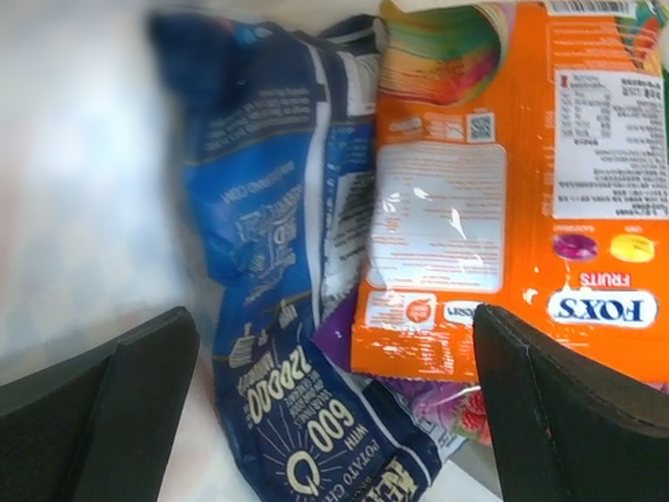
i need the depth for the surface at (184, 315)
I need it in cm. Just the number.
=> 14.1
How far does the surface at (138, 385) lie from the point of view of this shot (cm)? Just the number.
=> 11.2
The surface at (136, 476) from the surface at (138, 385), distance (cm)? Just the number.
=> 1.9
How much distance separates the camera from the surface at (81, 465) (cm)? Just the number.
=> 8.9
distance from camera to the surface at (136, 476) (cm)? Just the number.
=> 11.1
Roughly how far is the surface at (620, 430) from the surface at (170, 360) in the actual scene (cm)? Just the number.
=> 9.9
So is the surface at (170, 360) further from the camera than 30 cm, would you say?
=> nope
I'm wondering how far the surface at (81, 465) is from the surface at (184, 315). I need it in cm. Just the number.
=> 5.6
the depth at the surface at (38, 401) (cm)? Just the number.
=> 8.3
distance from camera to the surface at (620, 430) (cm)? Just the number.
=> 6.7
